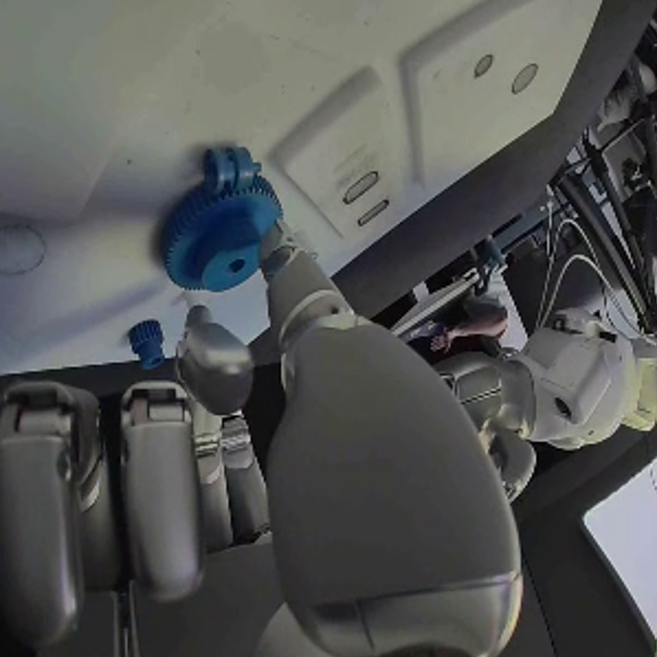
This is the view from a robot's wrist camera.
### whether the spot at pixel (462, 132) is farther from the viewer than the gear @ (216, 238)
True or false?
true

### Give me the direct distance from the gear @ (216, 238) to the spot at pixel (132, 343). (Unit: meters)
0.096

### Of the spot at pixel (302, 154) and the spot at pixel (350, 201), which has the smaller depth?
spot at pixel (302, 154)

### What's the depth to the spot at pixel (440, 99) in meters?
0.130

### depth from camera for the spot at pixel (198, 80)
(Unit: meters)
0.071

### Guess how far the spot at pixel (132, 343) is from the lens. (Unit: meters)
0.158

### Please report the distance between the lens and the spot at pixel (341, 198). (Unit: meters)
0.164

